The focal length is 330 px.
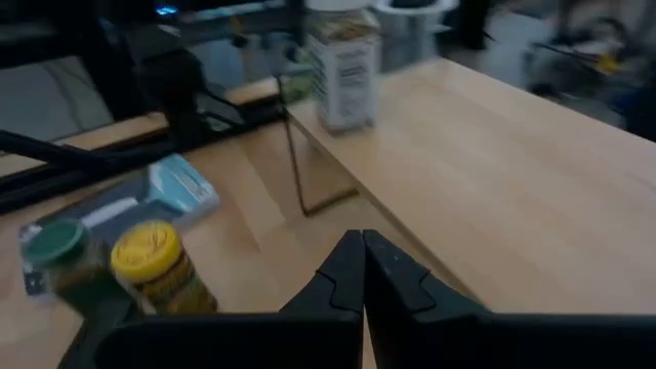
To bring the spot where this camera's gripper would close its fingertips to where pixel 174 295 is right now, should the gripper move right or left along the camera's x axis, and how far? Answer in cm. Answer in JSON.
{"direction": "left", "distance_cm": 13.6}

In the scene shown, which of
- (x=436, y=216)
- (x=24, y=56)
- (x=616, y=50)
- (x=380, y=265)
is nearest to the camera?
(x=380, y=265)

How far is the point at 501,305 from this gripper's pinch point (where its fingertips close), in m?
0.094

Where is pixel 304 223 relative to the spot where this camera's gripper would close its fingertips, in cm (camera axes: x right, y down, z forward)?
(-4.2, 2.8, 29.3)

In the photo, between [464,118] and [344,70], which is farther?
[464,118]

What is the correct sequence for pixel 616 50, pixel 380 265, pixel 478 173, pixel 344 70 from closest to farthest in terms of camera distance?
1. pixel 380 265
2. pixel 478 173
3. pixel 344 70
4. pixel 616 50

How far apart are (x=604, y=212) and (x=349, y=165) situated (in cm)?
16.0

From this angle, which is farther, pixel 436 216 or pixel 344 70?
pixel 344 70

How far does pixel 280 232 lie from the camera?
0.395m

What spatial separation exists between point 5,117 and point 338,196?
84.1cm

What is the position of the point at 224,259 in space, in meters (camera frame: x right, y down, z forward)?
(-0.118, 0.083, 0.371)

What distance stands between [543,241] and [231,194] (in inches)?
14.58

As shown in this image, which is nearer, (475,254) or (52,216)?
(475,254)

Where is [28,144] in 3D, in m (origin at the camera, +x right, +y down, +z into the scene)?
(-0.395, -0.054, 0.432)

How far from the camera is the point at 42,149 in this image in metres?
0.440

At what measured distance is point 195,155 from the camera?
0.532 metres

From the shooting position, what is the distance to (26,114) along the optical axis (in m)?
0.778

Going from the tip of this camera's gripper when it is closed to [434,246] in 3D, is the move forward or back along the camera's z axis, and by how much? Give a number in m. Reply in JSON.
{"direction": "forward", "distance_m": 0.078}

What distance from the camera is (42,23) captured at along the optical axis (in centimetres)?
71.0

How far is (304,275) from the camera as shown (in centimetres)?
34.9

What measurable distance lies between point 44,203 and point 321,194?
39.4cm

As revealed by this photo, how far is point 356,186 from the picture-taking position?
24.0 centimetres

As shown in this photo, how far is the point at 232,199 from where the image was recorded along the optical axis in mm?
446

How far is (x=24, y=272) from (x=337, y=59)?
1.327 feet

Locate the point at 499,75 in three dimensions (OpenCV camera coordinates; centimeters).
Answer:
(120.6, -78.8, 237.7)

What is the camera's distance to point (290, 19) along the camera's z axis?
9.101ft

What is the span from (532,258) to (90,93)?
3.239 feet
